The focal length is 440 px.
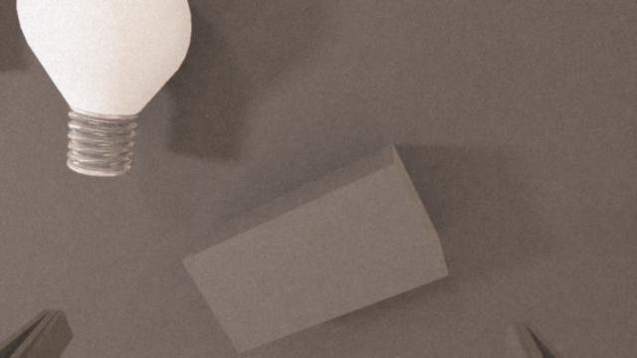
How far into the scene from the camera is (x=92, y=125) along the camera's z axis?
0.559ft

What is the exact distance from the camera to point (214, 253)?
180 millimetres

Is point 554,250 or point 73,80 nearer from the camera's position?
point 73,80

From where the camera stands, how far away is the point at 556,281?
0.654ft

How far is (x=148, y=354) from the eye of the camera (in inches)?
9.73

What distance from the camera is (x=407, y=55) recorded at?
0.598ft

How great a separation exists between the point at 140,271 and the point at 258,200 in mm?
79

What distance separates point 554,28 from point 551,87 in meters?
0.023

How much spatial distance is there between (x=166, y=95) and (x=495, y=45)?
0.145m

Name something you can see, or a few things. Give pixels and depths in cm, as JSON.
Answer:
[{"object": "block", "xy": [318, 252], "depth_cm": 17.2}, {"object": "bulb", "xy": [106, 68], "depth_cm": 15.0}]

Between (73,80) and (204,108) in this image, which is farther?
(204,108)

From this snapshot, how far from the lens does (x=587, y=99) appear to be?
177mm

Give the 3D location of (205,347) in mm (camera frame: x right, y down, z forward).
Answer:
(-62, 92, 240)

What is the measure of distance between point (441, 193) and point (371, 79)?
0.195ft

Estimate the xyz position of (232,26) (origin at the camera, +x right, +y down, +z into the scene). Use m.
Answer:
(-0.037, -0.066, 0.190)

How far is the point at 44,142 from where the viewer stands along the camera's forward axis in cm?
22.0

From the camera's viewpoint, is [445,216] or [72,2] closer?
[72,2]

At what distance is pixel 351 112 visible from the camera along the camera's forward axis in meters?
0.192
